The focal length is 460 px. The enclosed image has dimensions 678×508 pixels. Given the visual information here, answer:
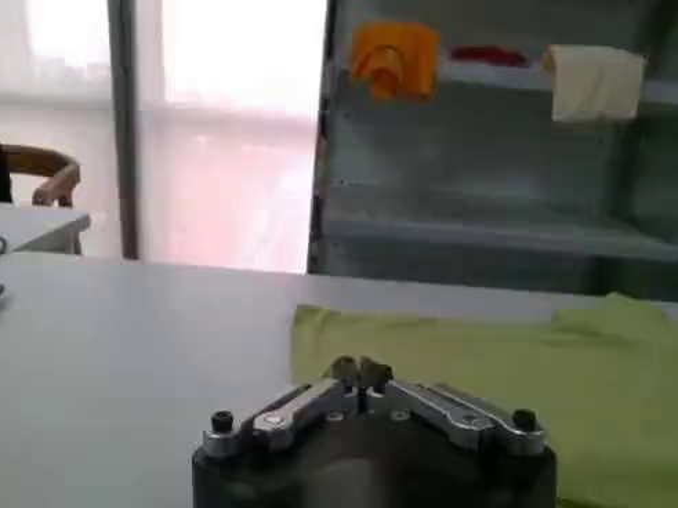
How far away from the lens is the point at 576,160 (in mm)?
1411

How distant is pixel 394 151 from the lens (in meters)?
1.39

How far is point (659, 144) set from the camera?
53.03 inches

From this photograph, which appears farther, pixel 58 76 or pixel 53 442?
pixel 58 76

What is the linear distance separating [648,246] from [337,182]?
0.84 metres

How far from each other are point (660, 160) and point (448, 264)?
690mm

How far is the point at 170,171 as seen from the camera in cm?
163.3

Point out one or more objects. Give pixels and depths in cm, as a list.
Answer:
- T-shirt (579, 387): 36.5 cm

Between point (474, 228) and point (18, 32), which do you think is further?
point (18, 32)

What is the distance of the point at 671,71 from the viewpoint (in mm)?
1259

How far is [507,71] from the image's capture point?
1008mm

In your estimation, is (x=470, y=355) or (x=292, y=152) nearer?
(x=470, y=355)

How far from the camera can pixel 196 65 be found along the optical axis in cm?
152.1

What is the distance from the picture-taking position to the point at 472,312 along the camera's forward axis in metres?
0.48

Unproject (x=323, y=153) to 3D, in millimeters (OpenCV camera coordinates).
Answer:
(-46, -300, 1374)

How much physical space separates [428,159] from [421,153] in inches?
1.08

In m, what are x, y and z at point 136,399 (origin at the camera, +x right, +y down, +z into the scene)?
(-0.135, 0.097, 0.299)

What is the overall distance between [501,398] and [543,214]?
1084 mm
